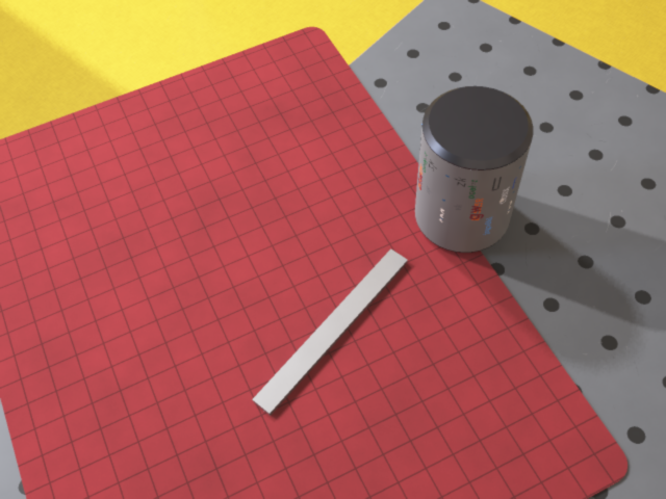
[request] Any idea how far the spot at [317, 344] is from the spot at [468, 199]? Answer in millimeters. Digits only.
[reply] 147
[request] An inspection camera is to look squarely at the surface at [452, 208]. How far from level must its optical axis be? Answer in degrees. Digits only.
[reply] 0
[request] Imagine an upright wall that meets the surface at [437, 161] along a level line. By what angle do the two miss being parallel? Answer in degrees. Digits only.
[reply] 1
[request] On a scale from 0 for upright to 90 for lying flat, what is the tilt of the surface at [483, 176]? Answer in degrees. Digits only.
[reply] 0
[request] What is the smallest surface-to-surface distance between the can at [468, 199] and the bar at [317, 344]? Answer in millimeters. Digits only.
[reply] 25
